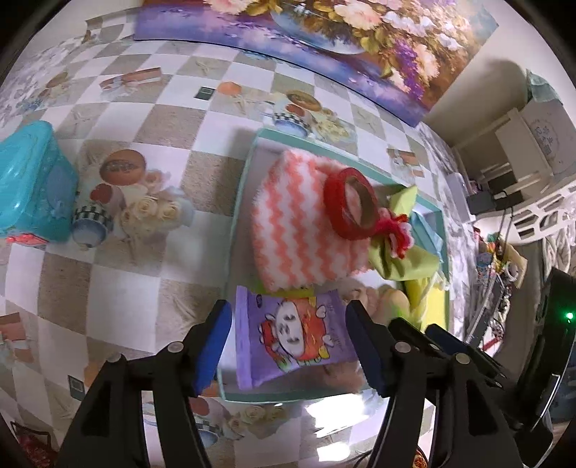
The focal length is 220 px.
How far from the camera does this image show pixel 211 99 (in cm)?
20.9

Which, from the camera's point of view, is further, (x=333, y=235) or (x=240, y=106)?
(x=240, y=106)

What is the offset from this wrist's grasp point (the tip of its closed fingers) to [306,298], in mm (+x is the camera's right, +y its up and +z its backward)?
(15, -3, -29)

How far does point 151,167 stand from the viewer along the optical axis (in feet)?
0.557

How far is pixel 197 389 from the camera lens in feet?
0.204

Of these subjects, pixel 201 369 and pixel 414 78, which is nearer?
pixel 201 369

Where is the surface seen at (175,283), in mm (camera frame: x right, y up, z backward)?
(-89, -29, -161)

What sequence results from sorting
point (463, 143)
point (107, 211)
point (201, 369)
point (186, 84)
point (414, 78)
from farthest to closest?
point (463, 143) > point (414, 78) > point (186, 84) > point (107, 211) > point (201, 369)

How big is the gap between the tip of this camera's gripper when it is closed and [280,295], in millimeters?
31

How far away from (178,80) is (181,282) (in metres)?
0.251

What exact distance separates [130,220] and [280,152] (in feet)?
0.529

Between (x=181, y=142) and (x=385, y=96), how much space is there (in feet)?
1.253

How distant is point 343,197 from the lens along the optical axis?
0.152 meters

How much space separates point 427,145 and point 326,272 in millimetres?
437

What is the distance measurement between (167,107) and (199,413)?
311 millimetres

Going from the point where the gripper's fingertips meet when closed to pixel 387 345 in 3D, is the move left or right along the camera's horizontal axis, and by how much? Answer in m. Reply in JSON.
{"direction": "right", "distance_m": 0.041}

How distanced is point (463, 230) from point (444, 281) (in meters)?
0.260

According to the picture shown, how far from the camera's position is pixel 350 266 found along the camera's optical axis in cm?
18.1

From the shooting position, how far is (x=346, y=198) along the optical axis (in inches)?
6.02

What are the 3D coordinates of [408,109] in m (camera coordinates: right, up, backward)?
(0.254, 0.288, -0.344)

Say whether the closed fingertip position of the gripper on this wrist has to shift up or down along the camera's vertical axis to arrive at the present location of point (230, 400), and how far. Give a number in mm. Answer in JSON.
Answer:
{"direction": "down", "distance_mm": 74}

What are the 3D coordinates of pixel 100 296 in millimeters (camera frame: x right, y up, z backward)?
(-154, -40, -131)

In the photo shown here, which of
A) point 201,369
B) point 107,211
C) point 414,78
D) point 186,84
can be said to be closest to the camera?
point 201,369

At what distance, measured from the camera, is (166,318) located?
0.495 feet

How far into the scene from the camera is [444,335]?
0.164 metres

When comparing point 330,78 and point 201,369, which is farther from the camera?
point 330,78

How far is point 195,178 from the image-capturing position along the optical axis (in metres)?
0.185
